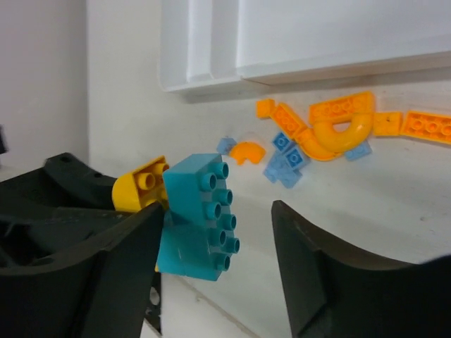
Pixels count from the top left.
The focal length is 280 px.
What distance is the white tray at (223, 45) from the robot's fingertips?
Around 18.4 cm, I'd say.

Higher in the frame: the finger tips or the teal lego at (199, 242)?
In the frame, the finger tips appear higher than the teal lego at (199, 242).

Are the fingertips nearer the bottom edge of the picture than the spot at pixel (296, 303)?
No.

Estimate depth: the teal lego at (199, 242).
Close to 14.7 cm.

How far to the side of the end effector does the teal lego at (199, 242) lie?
0.9 cm left, approximately.

